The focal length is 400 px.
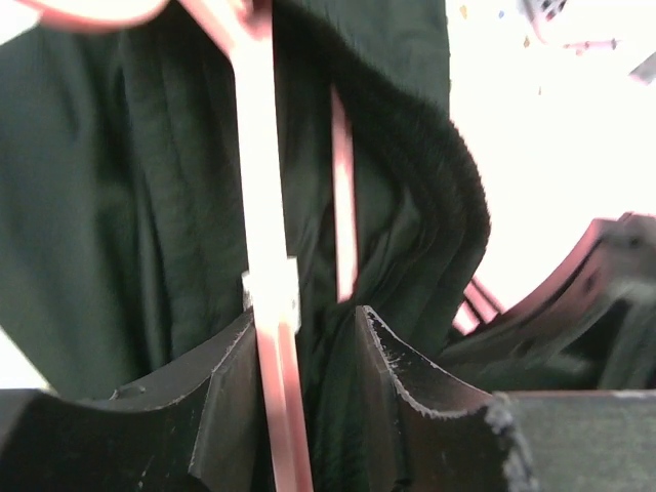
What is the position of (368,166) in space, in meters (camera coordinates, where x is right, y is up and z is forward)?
(0.018, 0.045, 0.218)

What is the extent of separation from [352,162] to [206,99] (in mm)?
79

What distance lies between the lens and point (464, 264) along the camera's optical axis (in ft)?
0.629

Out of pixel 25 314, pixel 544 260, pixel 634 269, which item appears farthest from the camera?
pixel 544 260

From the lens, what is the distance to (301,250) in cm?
19.3

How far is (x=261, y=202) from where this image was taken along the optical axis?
5.20 inches

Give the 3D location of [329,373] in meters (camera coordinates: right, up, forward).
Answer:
(-0.002, -0.057, 0.184)

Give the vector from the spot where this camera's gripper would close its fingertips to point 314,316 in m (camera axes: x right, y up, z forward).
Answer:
(-0.002, -0.008, 0.046)

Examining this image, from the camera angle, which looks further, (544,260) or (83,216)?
(544,260)

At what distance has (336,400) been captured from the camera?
0.594 feet

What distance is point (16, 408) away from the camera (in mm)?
33

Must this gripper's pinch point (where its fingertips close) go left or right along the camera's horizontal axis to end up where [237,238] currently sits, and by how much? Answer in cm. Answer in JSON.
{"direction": "left", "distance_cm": 3.4}

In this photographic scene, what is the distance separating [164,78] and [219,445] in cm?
15.4

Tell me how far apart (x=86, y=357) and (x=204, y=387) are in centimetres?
10.3

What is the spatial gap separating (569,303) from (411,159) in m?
0.101

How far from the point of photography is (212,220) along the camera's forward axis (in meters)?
0.169

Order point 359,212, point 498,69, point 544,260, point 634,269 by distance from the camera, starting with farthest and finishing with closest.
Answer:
point 498,69, point 544,260, point 359,212, point 634,269

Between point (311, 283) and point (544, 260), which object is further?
point (544, 260)

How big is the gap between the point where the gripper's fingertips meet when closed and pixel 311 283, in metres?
0.048

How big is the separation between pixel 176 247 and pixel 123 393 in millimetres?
95

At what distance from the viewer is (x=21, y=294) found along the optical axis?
0.505 feet

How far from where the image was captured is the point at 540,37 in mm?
351

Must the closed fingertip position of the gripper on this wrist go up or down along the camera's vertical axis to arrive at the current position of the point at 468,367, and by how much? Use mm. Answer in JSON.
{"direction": "down", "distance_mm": 21}

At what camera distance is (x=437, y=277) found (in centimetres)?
19.3

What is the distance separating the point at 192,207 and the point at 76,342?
0.068 meters

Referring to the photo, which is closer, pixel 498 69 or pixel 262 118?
pixel 262 118

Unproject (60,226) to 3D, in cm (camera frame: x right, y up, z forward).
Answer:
(-11.0, 0.9, 15.9)
